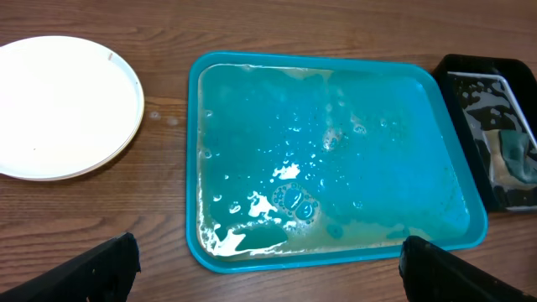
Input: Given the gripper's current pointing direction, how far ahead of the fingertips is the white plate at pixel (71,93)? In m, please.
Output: approx. 0.269 meters
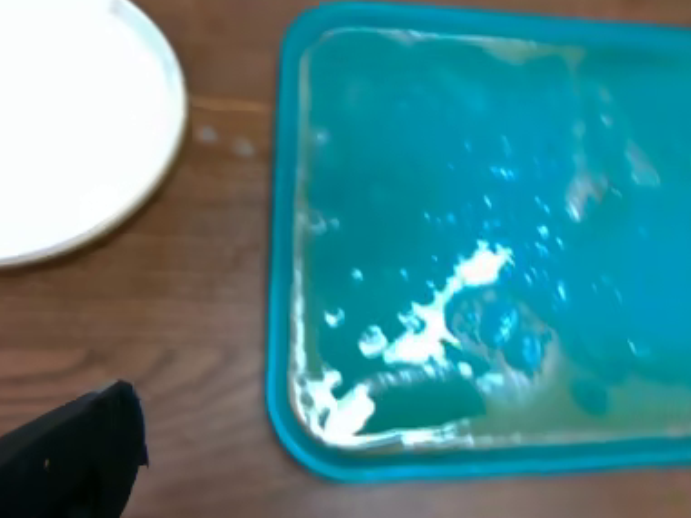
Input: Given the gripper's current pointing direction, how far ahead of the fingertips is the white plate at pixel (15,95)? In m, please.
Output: approx. 0.267 meters
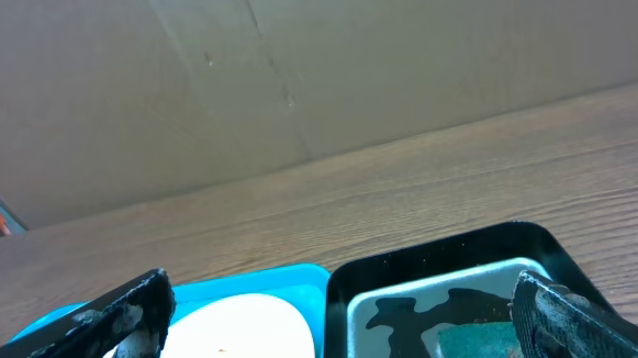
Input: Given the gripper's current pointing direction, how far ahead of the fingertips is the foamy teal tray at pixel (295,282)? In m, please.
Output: approx. 0.218 meters
